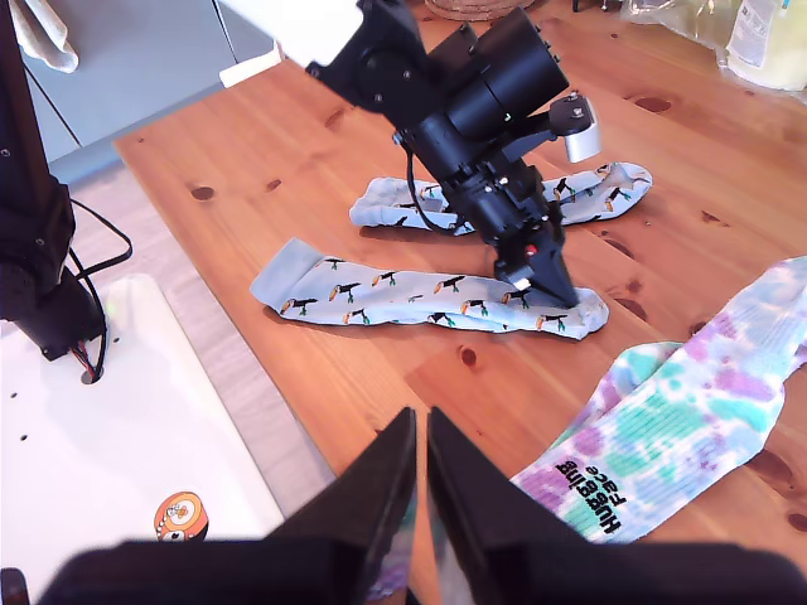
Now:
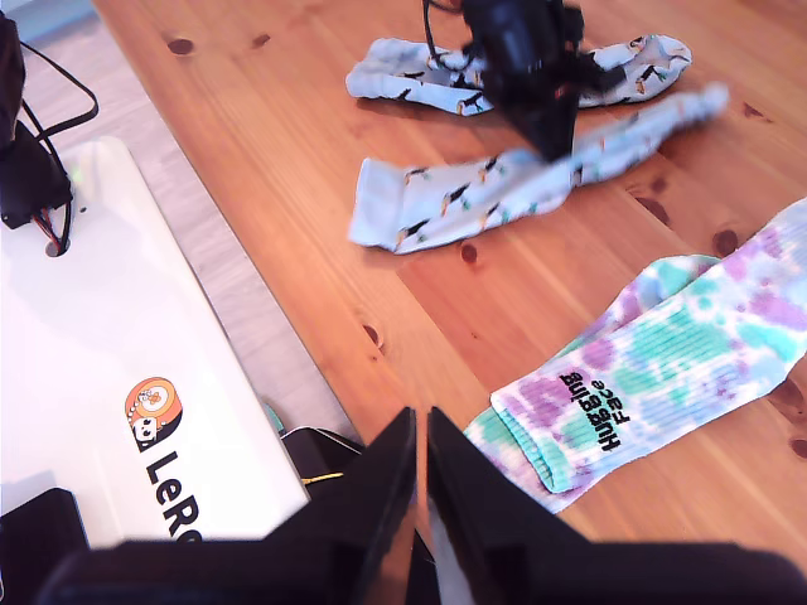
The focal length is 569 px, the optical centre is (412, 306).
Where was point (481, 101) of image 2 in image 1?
[468, 224]
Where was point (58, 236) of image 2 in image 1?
[93, 365]
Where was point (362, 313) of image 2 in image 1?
[373, 418]
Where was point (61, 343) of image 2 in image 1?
[95, 464]
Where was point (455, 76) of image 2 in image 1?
[446, 203]
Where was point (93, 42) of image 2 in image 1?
[113, 188]
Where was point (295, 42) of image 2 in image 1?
[303, 184]
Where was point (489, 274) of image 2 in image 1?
[489, 374]
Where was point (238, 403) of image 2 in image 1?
[261, 511]
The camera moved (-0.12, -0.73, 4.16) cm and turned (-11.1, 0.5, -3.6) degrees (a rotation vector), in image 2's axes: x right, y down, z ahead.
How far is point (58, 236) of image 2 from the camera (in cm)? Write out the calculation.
In image 1: (93, 365)
Lens distortion: small
Without the rotation = (93, 365) rotated by (11.1, -0.5, 3.6) degrees = (86, 234)
Parallax in x = 86 - 58 = 28 px
Pixels from centre = 86 - 412 = -326 px
Depth = (focal length * move right - pixels from centre * move ahead) / parallax = (569 * (-0.12) - (-326) * 4.16) / 28 = (-68.28 - (-1356.16)) / 28 = 1287.88 / 28 = 46.0 cm
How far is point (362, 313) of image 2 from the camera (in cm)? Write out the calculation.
In image 1: (373, 418)
Lens distortion: small
Without the rotation = (373, 418) rotated by (11.1, -0.5, 3.6) degrees = (365, 304)
Parallax in y = 304 - 313 = -9 px, too small to triangulate
Depth ≈ 41.7 cm
